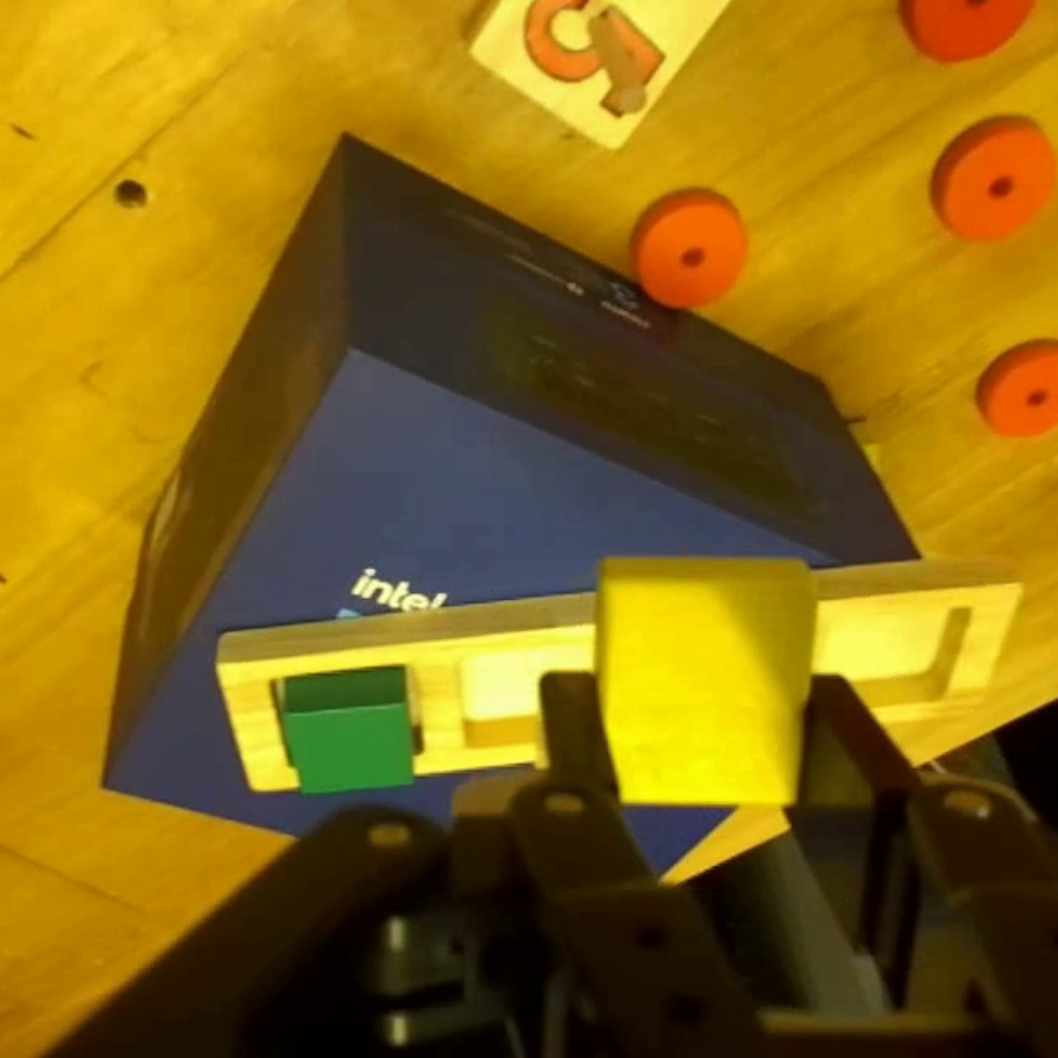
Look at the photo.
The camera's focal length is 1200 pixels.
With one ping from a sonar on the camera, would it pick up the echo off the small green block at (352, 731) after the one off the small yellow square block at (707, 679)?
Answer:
yes
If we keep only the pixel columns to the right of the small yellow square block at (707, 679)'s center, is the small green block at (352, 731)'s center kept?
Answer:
no
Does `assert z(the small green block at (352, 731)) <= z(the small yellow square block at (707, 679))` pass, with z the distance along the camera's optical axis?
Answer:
no
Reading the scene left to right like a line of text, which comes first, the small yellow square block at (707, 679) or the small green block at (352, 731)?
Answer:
the small green block
